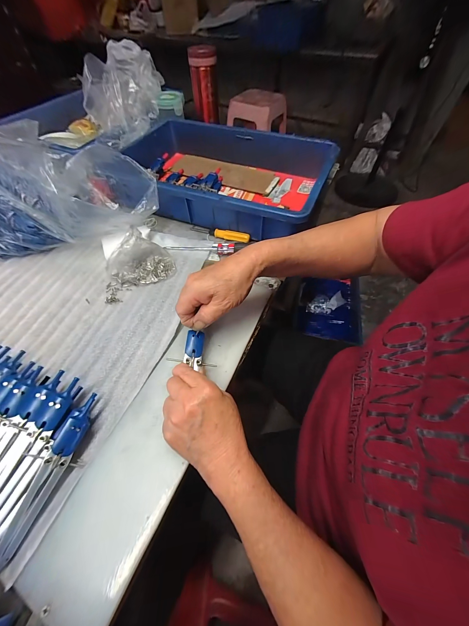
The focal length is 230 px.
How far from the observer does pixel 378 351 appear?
22.8 centimetres

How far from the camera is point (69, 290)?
0.374 m

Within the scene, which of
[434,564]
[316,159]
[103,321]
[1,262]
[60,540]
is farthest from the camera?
[316,159]

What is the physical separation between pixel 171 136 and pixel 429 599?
80.7cm

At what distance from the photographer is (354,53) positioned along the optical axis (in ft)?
5.145

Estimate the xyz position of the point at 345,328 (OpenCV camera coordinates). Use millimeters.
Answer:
(538, 86, 1110)

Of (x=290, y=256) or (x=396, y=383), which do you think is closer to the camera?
(x=396, y=383)

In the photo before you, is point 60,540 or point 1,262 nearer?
point 60,540

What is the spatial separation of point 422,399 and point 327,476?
0.132 m

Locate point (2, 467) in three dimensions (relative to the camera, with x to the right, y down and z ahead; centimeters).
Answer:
(-23.0, 15.4, 21.1)

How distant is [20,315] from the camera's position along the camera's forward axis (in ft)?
1.127

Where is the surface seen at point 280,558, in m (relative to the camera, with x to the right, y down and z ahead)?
(0.036, 0.193, 0.165)

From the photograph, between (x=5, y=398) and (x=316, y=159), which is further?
(x=316, y=159)

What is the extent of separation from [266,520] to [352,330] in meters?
1.093

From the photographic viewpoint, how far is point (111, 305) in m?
0.356

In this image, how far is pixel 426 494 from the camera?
0.462ft

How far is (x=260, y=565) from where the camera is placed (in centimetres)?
17.0

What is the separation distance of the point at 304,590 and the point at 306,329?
38.49 inches

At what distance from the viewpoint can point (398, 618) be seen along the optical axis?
126 millimetres

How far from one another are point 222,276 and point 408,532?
0.244 metres

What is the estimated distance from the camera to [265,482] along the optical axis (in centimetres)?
19.9

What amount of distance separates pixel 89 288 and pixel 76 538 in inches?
12.65

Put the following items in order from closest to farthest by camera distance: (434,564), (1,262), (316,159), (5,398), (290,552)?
(434,564)
(290,552)
(5,398)
(1,262)
(316,159)
